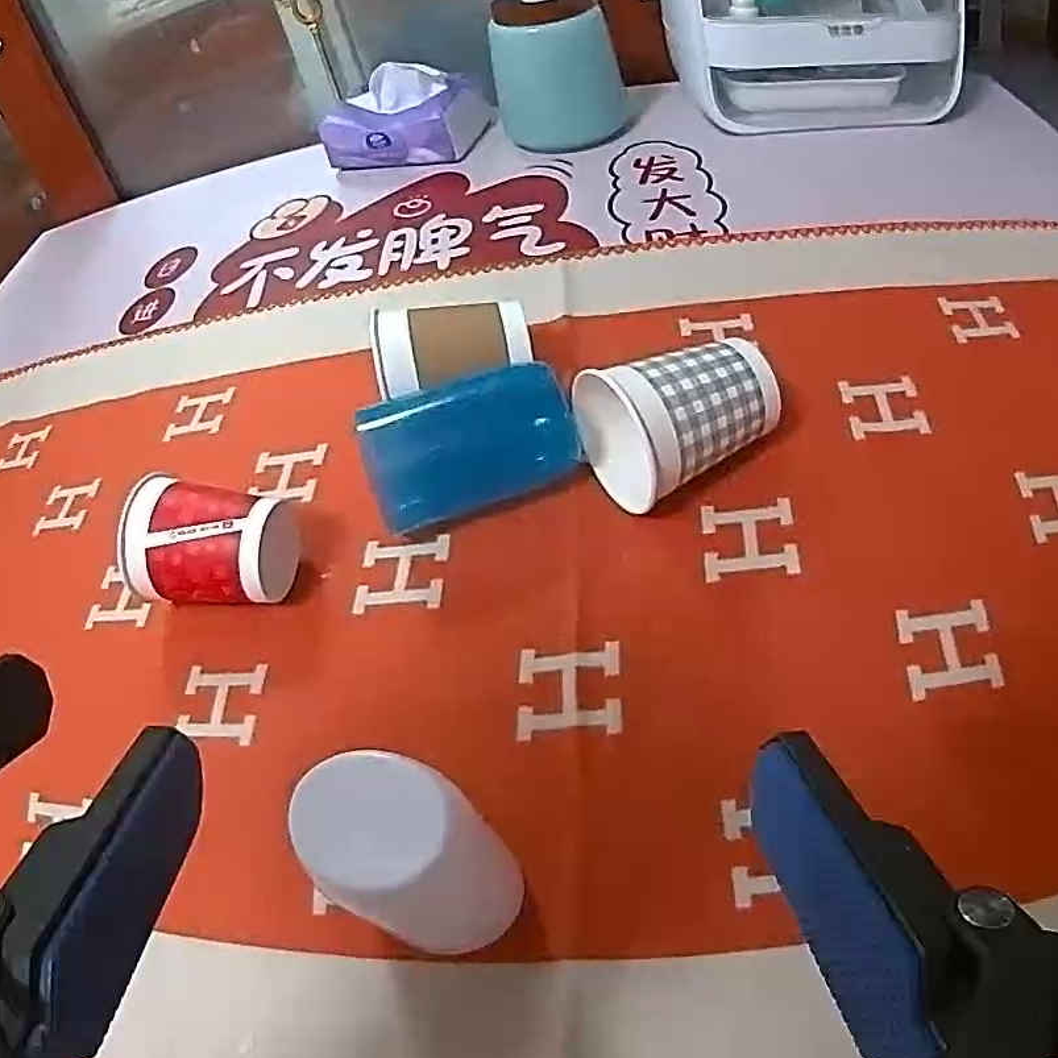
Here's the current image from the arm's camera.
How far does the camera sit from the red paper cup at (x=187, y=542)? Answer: roughly 15.2 inches
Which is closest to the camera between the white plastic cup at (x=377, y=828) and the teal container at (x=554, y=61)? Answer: the white plastic cup
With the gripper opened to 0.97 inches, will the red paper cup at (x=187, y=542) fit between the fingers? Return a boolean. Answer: false
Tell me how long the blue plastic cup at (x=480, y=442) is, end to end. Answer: roughly 4.1 inches
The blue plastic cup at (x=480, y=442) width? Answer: roughly 2.6 inches
